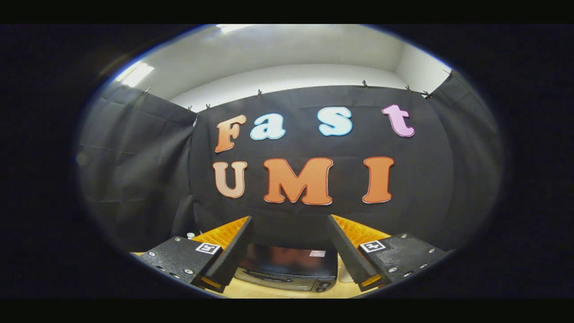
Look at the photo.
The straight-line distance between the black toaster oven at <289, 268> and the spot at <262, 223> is 42 cm.
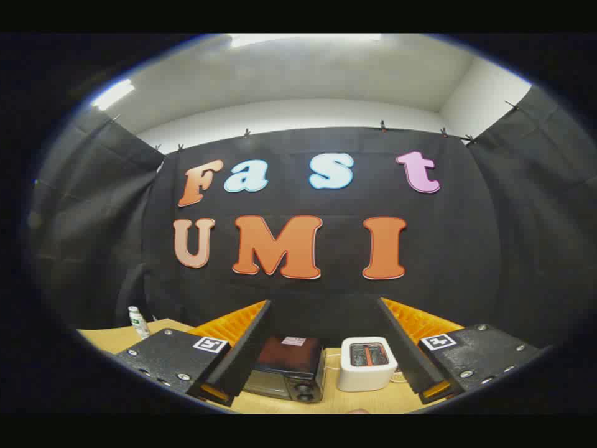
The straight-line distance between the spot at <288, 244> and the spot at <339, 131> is 68 cm.
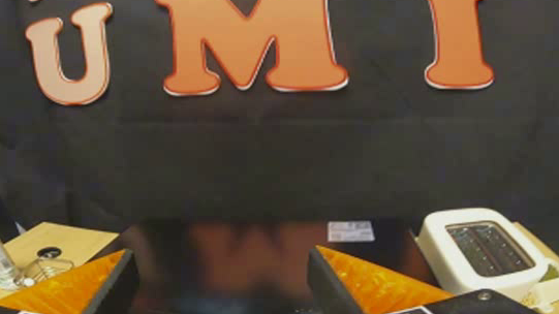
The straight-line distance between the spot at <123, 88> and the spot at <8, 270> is 55 cm.
